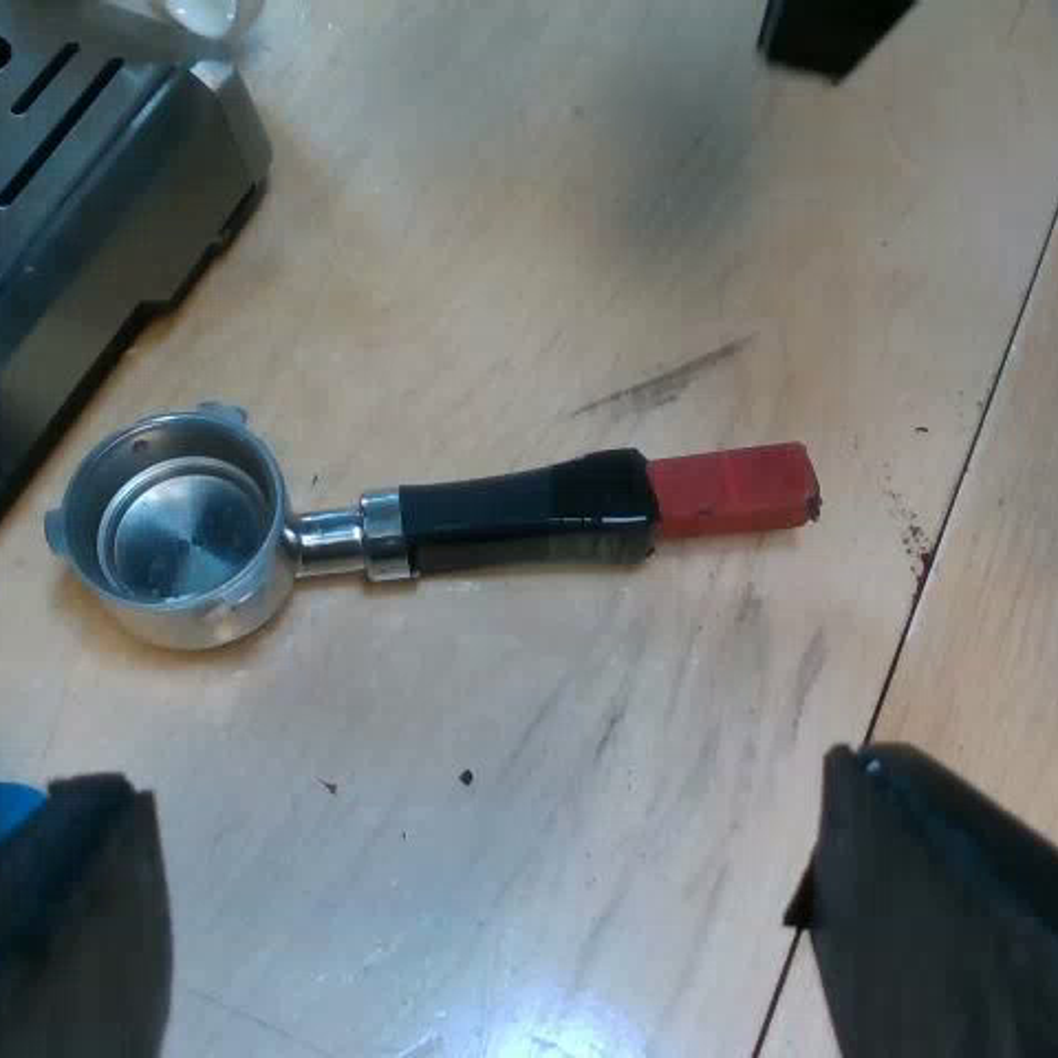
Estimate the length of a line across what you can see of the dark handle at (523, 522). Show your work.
Real size: about 6.9 cm
Edges: (409, 542), (655, 501)
Size in pixels = sqrt((655 - 409)^2 + (542 - 501)^2) = 249 px
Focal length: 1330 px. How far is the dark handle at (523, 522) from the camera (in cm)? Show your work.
Distance from the camera = focal length * real size / size in pixels = 1330 * 6.9 / 249 = 36.9 cm
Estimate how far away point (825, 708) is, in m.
0.368
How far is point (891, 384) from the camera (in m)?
0.420
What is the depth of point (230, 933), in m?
0.338
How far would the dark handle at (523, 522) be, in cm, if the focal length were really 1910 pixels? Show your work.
Distance from the camera = focal length * real size / size in pixels = 1910 * 6.9 / 249 = 52.9 cm
